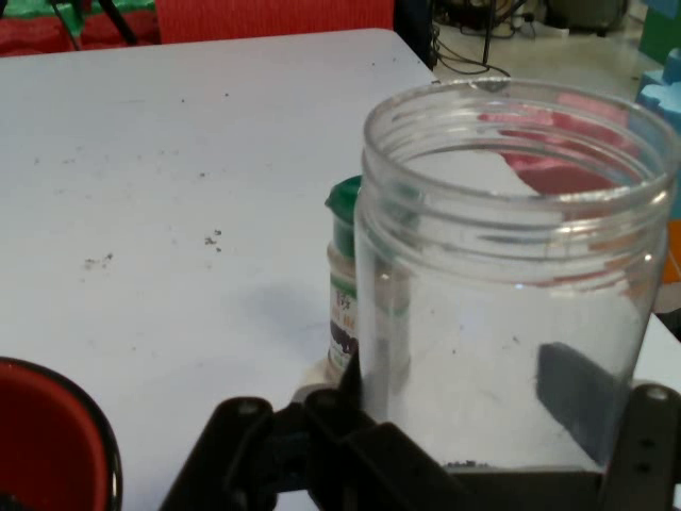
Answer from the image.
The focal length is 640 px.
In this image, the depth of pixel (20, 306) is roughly 14.7 in.
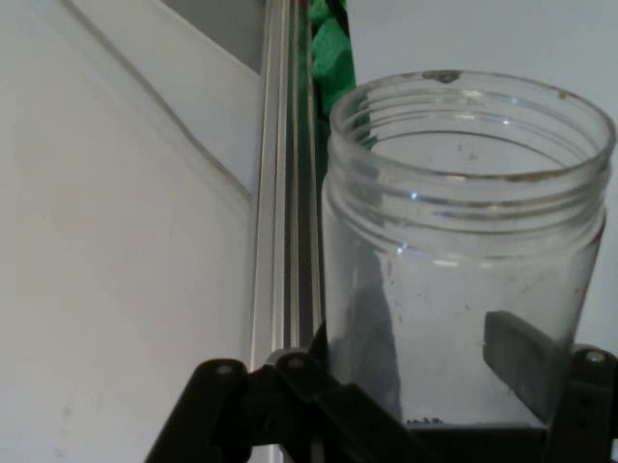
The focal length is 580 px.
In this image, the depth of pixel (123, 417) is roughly 18.7 in.
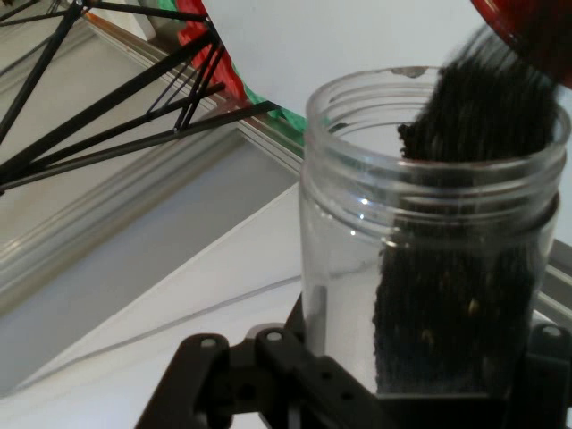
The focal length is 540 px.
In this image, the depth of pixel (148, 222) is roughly 41.2 in.
